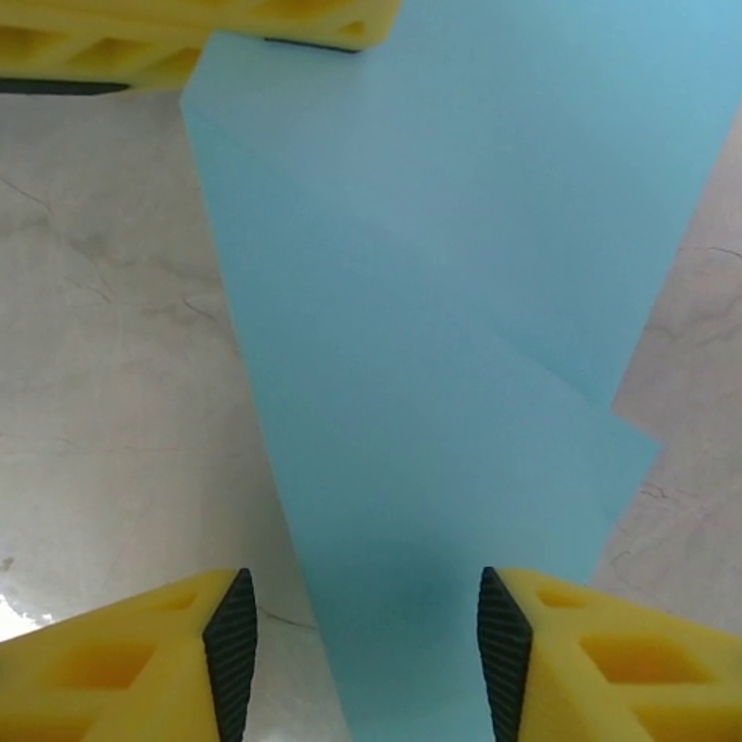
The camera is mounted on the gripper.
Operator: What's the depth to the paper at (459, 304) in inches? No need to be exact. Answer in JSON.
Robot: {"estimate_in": 5}
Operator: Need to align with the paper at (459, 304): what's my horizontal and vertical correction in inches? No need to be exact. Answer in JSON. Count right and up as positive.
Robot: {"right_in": 1, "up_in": 1}
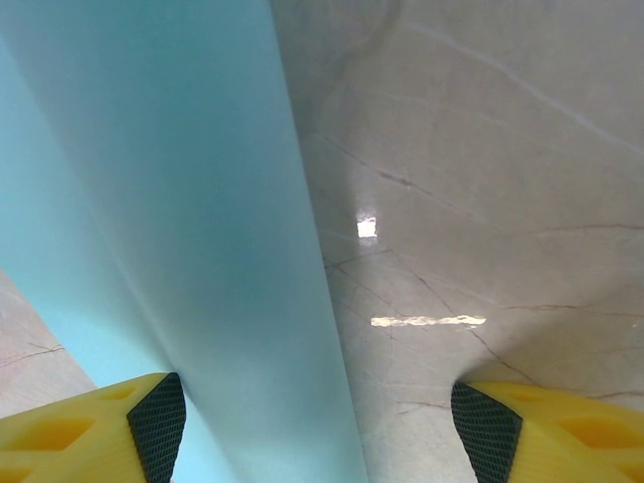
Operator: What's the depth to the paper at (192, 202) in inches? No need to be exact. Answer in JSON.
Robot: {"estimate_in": 3}
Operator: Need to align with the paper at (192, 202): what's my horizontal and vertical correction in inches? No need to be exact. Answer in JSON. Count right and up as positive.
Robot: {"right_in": -1, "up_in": 2}
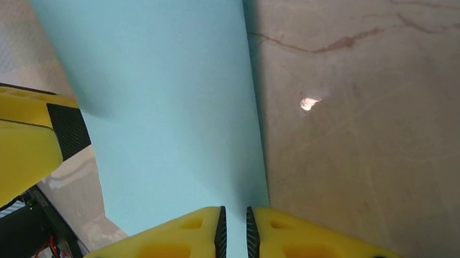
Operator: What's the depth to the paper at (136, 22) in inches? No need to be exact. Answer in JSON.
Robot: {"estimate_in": 4}
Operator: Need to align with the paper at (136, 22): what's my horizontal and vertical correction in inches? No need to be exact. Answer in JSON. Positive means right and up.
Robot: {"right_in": -1, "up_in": 2}
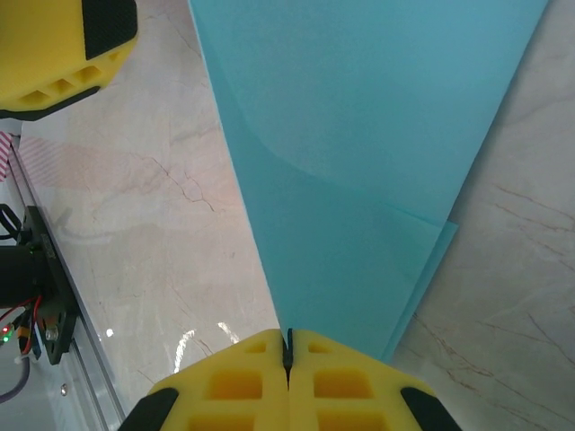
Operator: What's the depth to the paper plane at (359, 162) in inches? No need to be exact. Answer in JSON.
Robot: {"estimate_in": 4}
